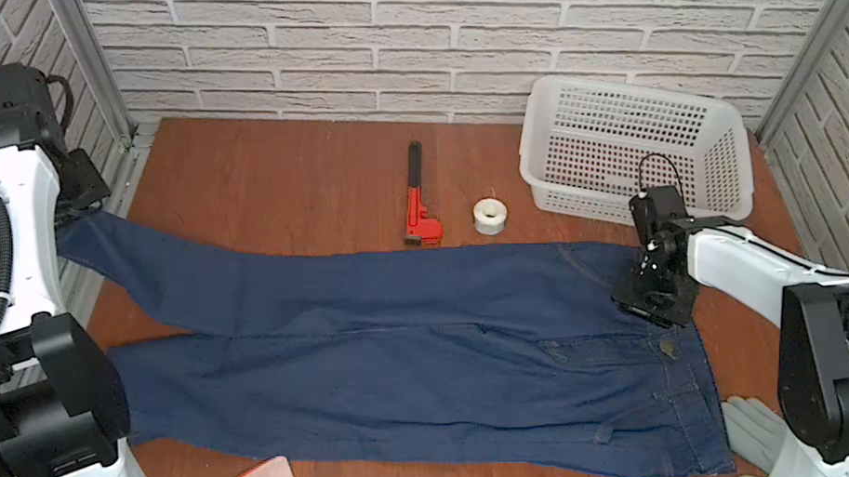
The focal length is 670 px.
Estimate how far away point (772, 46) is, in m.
1.153
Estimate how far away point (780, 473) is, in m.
0.610
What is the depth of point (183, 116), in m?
1.259
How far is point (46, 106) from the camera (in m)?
0.683
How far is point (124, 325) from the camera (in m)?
0.967
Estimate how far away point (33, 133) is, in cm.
57.3
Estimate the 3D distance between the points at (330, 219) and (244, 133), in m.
0.263
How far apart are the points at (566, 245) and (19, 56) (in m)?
0.857
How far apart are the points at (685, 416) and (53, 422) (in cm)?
75.5
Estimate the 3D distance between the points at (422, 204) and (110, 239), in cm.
47.6
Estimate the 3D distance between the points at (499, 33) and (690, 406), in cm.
64.3
